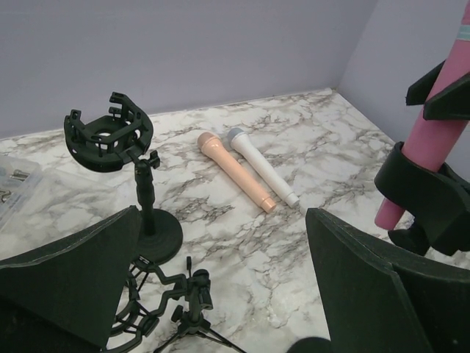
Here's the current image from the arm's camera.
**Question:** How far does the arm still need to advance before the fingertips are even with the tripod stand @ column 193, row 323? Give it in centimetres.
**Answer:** 1.1cm ahead.

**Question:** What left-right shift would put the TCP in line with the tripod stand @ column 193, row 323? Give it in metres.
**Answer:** Around 0.048m left.

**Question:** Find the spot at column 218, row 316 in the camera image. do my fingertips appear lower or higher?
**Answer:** In the camera image, the fingertips appear higher than the spot at column 218, row 316.

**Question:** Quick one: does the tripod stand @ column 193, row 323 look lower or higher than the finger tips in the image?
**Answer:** The tripod stand @ column 193, row 323 is lower in the image.

